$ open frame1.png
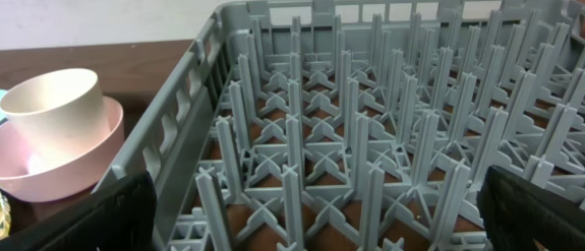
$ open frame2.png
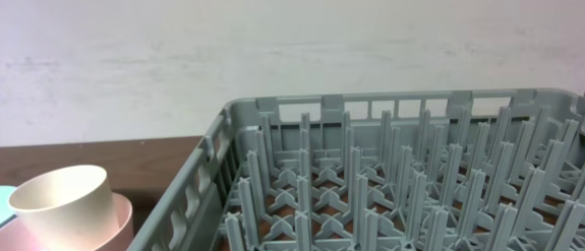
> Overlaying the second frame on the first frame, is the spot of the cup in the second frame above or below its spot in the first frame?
below
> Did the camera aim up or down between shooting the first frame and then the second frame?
up
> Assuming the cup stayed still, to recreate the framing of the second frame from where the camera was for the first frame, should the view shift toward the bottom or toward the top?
toward the top
